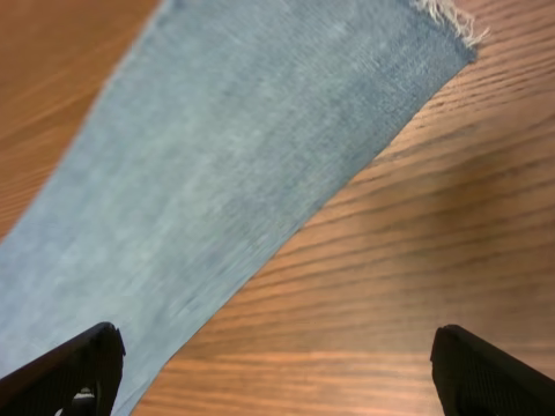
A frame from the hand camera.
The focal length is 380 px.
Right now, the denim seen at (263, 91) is 16.9 centimeters from the gripper tips.
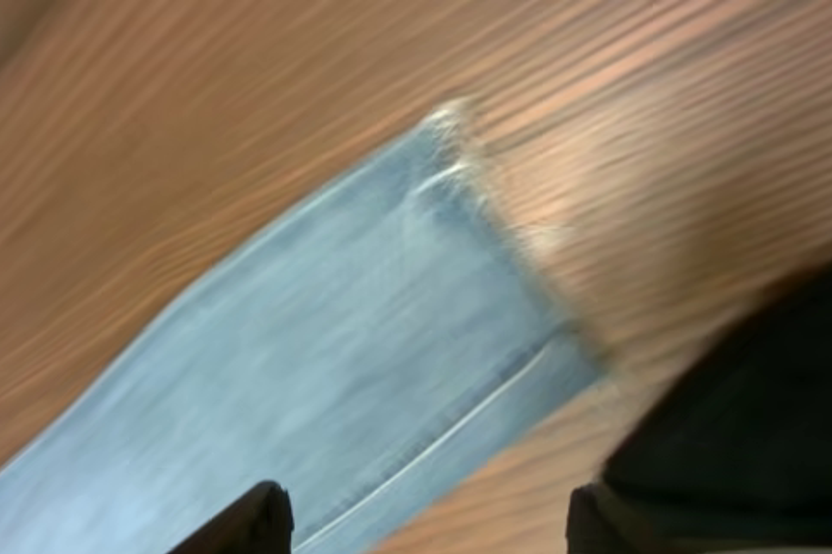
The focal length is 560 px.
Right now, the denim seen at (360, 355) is 16.6 centimeters from the gripper tips.
